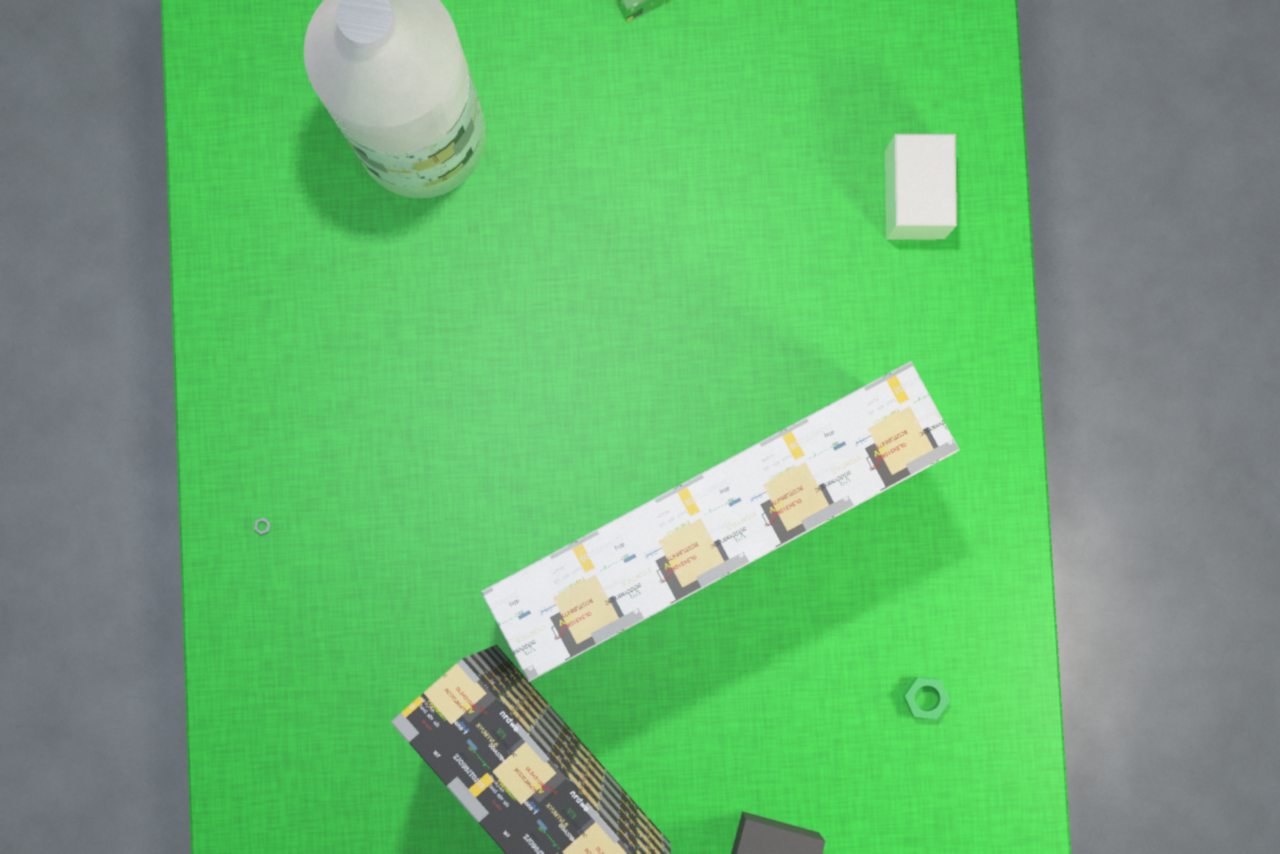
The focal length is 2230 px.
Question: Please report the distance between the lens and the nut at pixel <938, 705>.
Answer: 1.46m.

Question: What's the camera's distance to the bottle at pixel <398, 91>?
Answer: 1.24m.

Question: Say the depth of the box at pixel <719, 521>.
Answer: 1.28m.

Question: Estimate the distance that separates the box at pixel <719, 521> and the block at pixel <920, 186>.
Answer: 0.29m.

